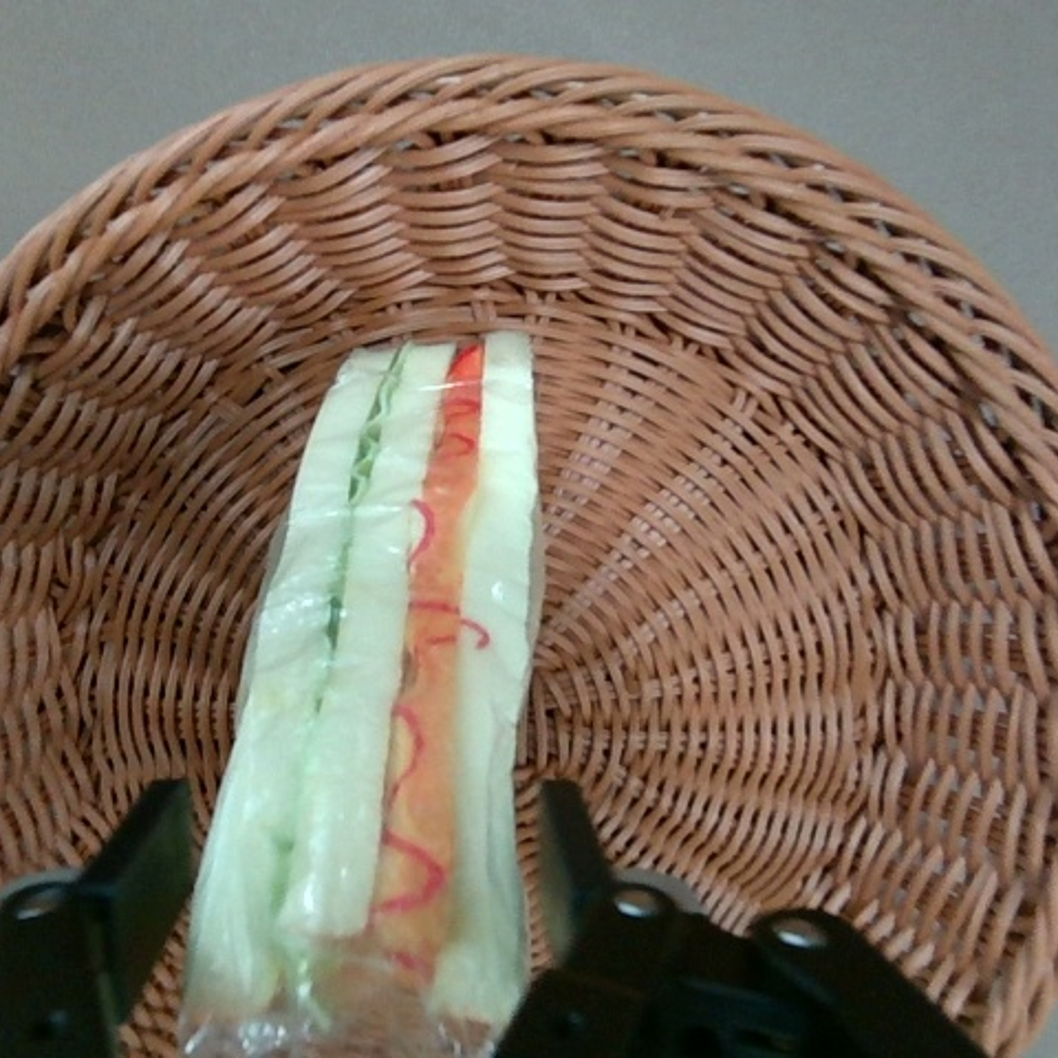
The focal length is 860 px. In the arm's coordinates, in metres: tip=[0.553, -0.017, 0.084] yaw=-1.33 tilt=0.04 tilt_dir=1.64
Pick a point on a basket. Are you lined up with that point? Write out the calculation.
Basket: pixel (781, 554)
Spot straight below the gripper: (370, 814)
Error right in the image ≈ 0.101 m
Error up in the image ≈ 0.038 m
Image right, in the arm's axes = (cos(yaw), sin(yaw)) = (cos(-1.33), sin(-1.33)) = (0.238, -0.971)
Image up, in the arm's axes = (-sin(yaw), cos(yaw)) = (0.971, 0.238)
Move = error right × image right + error up × image up = 0.101 × (0.238, -0.971) + 0.038 × (0.971, 0.238) = (0.061, -0.089) m
New position = tip + move = (0.553, -0.017) + (0.061, -0.089) = (0.614, -0.106) m
Distance to move = √(0.061² + (-0.089)²) = 0.108 m
Lined up (within 0.02 m)? 0.108 ≥ 0.02, so no
